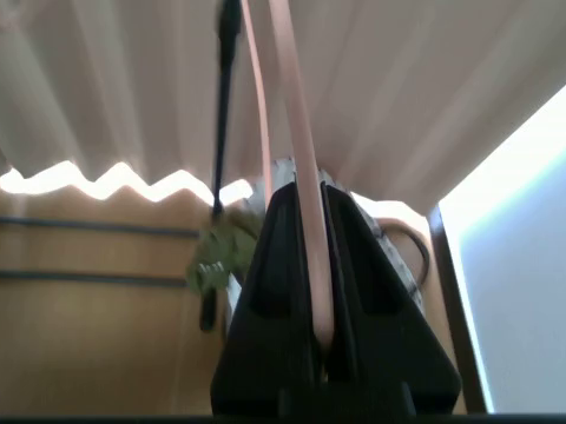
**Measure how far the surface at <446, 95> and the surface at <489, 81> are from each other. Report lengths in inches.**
roughly 3.8 inches

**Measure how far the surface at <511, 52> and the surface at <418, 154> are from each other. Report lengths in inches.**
roughly 14.4 inches

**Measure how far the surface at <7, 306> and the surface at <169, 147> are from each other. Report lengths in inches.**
roughly 22.2 inches

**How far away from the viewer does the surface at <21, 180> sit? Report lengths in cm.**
Its depth is about 107.6 centimeters.

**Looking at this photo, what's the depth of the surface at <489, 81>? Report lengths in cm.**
Its depth is about 84.5 centimeters.

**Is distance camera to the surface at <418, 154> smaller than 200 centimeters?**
yes

